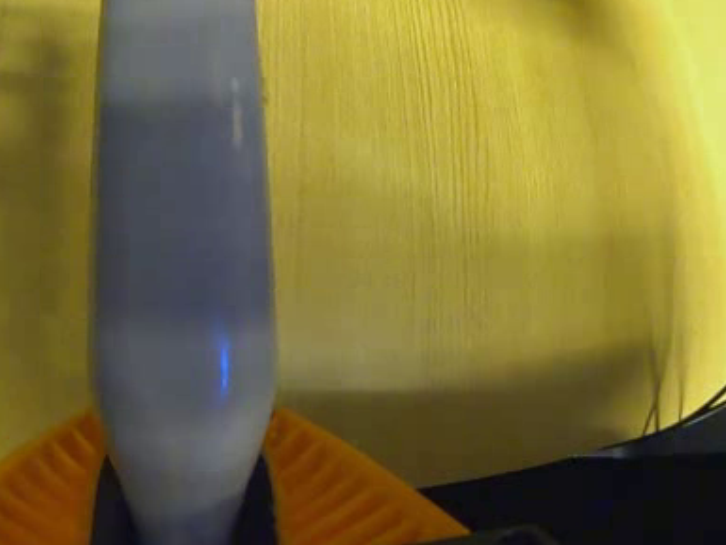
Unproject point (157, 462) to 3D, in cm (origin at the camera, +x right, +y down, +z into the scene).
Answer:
(-3.4, 4.2, 10.3)

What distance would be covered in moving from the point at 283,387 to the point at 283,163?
11.8 cm

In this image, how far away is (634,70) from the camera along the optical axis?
0.42 meters

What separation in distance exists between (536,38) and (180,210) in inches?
13.64

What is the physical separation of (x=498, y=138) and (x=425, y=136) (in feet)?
0.17

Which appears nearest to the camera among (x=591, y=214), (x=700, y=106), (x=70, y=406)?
(x=70, y=406)

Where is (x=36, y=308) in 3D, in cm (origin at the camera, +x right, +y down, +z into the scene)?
(-12.8, 2.2, 21.8)

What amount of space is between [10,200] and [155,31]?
0.15 m

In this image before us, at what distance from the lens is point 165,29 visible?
0.348 feet

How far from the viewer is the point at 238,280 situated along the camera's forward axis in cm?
10.9

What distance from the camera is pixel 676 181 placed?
421mm

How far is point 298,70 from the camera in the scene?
28.6cm

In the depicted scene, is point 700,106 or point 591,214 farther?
point 700,106

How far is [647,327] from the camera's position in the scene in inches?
15.13

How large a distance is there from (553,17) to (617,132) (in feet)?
0.33

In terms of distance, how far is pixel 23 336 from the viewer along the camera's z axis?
0.705 ft

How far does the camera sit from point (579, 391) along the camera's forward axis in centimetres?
34.9

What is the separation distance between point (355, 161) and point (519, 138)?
0.379 feet

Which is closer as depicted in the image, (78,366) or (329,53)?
(78,366)

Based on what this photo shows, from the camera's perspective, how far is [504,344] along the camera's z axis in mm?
324

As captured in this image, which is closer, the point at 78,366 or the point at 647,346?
the point at 78,366

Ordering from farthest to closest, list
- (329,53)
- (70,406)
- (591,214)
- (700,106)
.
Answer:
(700,106)
(591,214)
(329,53)
(70,406)

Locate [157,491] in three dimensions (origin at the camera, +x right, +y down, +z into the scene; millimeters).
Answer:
(-34, 49, 103)
